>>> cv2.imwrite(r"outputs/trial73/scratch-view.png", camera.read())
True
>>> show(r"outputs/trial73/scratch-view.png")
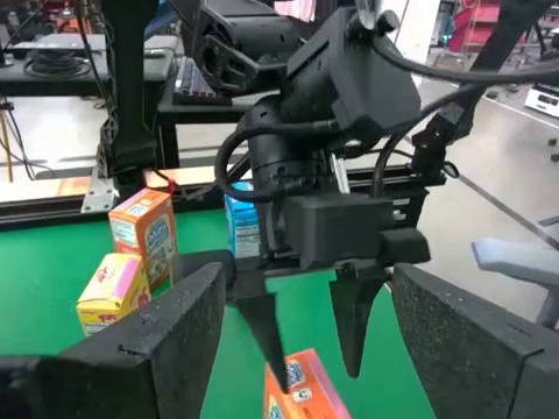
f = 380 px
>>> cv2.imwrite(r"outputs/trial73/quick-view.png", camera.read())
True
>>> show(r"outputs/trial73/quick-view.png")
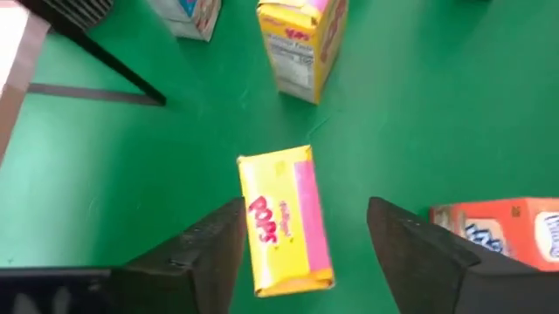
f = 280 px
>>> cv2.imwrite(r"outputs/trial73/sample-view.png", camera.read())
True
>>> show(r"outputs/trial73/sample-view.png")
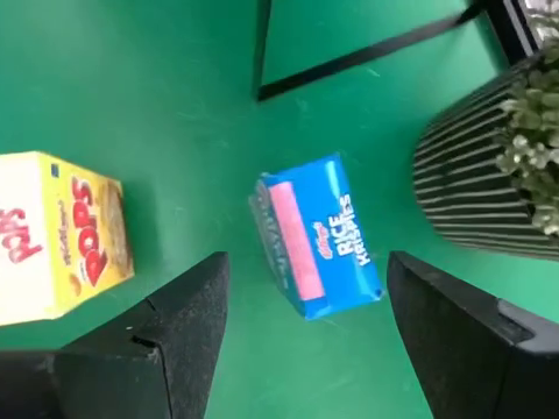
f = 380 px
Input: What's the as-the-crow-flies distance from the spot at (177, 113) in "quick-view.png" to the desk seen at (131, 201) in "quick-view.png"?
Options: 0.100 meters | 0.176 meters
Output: 0.100 meters
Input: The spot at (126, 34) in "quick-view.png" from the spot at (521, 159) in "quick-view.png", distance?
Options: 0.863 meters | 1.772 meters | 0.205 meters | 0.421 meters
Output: 0.421 meters
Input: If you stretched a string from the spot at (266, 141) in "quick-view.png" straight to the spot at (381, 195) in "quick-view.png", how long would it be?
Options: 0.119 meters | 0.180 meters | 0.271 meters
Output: 0.119 meters
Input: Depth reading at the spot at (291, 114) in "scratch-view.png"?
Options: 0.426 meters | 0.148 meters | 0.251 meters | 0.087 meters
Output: 0.251 meters
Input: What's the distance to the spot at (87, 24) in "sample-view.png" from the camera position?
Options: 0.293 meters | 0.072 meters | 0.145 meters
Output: 0.293 meters
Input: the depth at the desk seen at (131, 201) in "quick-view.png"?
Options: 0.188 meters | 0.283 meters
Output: 0.283 meters
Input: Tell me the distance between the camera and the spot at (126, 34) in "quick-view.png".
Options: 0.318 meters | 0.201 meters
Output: 0.318 meters
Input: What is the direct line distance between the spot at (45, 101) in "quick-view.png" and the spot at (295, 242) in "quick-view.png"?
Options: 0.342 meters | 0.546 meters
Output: 0.342 meters
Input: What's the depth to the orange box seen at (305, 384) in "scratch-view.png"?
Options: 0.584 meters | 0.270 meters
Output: 0.270 meters
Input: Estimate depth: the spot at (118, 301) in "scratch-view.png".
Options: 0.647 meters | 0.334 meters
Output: 0.334 meters
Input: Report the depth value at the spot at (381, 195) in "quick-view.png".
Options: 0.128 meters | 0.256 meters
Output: 0.256 meters
